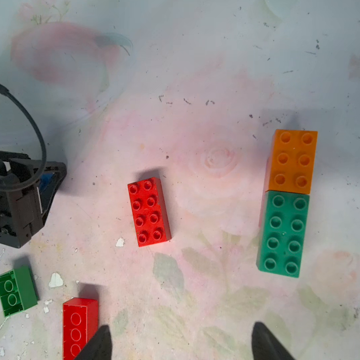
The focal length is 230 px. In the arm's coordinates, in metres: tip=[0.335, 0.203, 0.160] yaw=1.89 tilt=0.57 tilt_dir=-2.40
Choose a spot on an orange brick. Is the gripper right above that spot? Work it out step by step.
Orange brick: at (293, 159)
Spot straight below the gripper: (213, 264)
Gap right in the image ≈ 0.070 m
Gap up in the image ≈ 0.091 m
Image right, in the arm's axes = (cos(yaw), sin(yaw)) = (cos(1.89), sin(1.89)) = (-0.314, 0.949)
Image up, in the arm's axes = (-sin(yaw), cos(yaw)) = (-0.949, -0.314)
Move = gap right * image right + gap up * image up = 0.070 * (-0.314, 0.949) + 0.091 * (-0.949, -0.314) = (-0.108, 0.038) m
Goal = tip + move = (0.335, 0.203) + (-0.108, 0.038) = (0.227, 0.241) m
Distance to move = sqrt((-0.108)^2 + 0.038^2) = 0.114 m
Lined up (within 0.02 m)? 0.114 >= 0.02, so no
